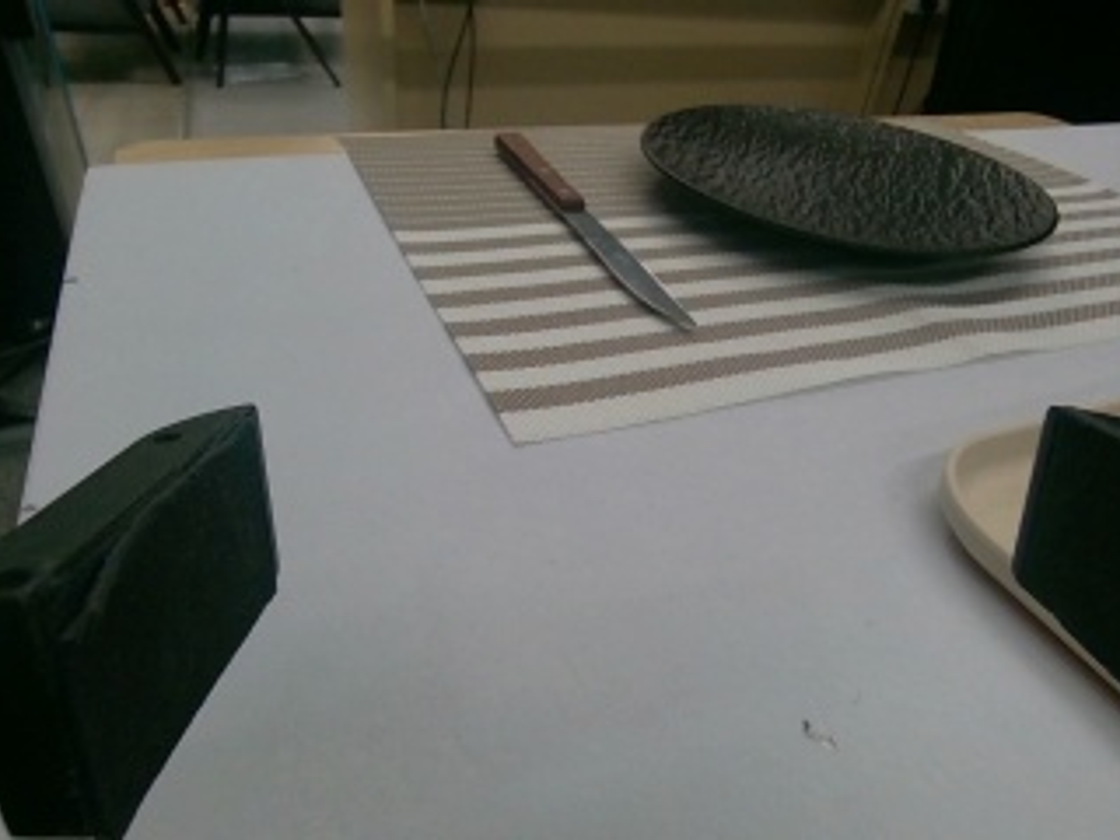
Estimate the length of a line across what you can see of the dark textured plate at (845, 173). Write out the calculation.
Real size ≈ 20.2 cm
Edges: (642, 133), (1051, 228)
Apparent size = √((1051 − 642)² + (228 − 133)²) = 420 px
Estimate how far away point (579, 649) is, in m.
0.17
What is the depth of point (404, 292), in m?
0.29
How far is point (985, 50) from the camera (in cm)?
143.5
